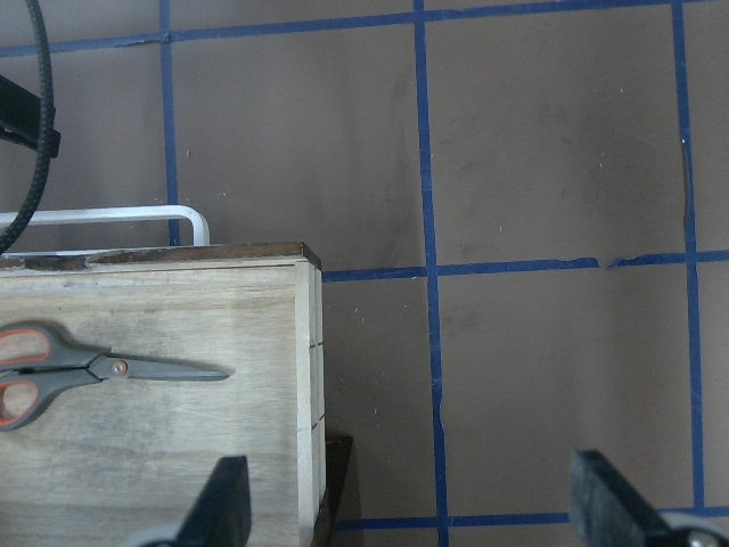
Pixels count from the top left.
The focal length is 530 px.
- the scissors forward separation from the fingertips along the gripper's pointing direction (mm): 224
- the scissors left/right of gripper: left
